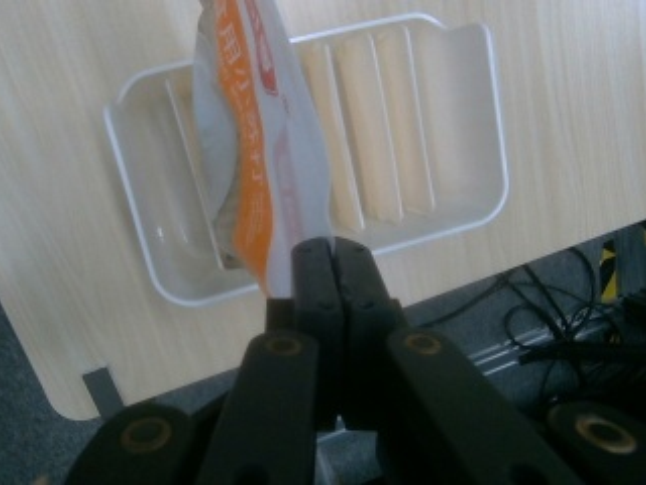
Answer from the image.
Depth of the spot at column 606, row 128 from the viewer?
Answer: Roughly 0.420 meters from the viewpoint.
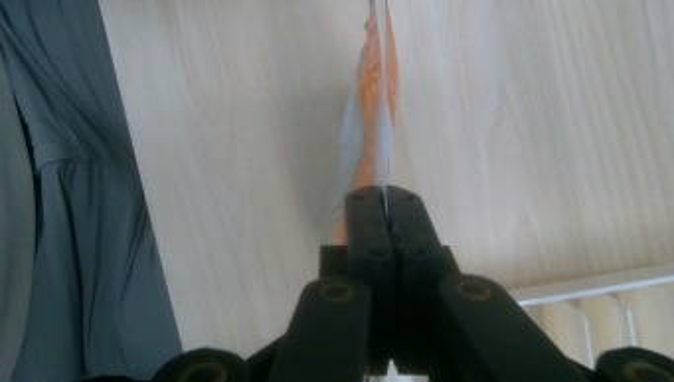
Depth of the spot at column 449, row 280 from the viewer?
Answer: Roughly 0.076 meters from the viewpoint.
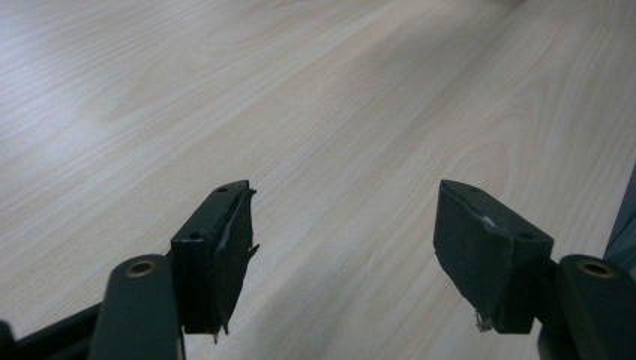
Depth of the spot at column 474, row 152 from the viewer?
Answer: Roughly 0.180 meters from the viewpoint.
